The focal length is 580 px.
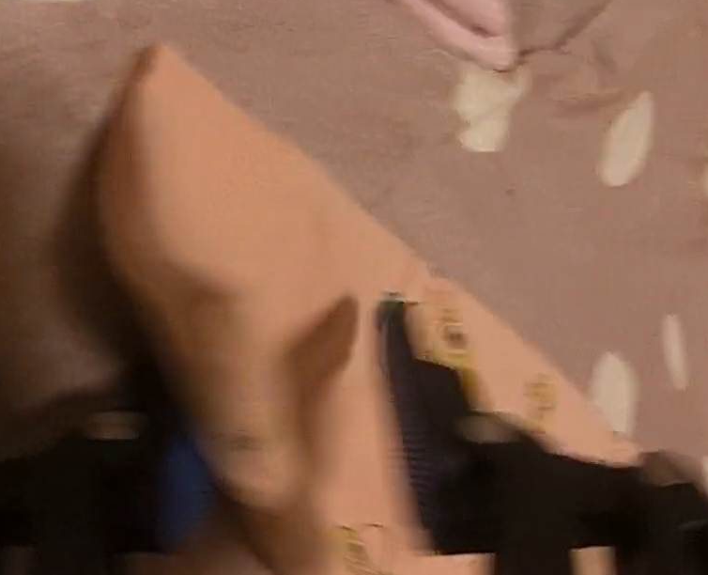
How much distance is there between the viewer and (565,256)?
0.958 ft

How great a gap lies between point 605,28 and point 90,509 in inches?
13.72

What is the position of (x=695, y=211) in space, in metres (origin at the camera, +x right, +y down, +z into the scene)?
(0.293, -0.051, 0.428)

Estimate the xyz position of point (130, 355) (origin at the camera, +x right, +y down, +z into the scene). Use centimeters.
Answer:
(-4.6, 1.6, 11.4)

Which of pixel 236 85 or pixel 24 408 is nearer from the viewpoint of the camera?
pixel 24 408

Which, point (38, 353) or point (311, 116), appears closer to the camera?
point (38, 353)

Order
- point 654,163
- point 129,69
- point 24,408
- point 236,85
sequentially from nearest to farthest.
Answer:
point 24,408 → point 129,69 → point 236,85 → point 654,163

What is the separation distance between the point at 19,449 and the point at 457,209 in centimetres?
17.4

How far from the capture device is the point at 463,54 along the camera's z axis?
22.5cm

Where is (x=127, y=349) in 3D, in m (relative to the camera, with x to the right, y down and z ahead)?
(-0.047, 0.014, 0.114)

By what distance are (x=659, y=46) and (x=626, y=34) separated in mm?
48

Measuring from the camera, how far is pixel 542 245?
273 millimetres

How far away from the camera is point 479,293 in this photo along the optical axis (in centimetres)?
22.5

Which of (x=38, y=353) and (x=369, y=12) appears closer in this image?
(x=38, y=353)

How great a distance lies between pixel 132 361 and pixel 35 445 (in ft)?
0.093

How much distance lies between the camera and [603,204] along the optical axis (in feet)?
1.122

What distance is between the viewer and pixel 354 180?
0.175 meters

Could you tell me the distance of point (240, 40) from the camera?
144 mm

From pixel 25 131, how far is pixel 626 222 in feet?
1.223

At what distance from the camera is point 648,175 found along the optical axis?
37.7cm

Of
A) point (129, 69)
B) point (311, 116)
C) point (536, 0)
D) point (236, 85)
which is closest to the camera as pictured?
point (129, 69)

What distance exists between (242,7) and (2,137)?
79 mm

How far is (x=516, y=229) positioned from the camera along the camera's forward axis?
0.838 ft
